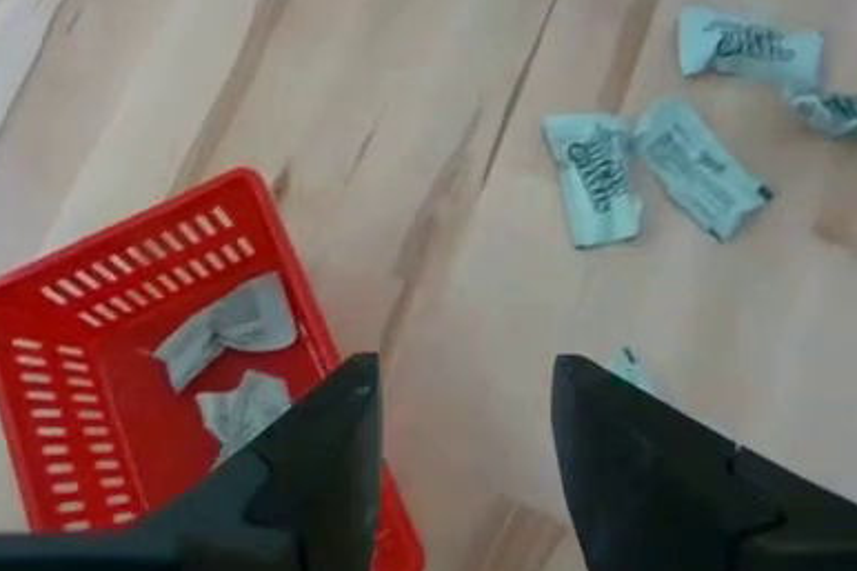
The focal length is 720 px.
Q: On the image's horizontal axis, does the red basket at pixel (114,445) fall left or right of the green-and-white packet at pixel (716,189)?
A: left
Q: Down or up in the picture: which way must the green-and-white packet go to end up at the red basket at pixel (114,445)?
A: down
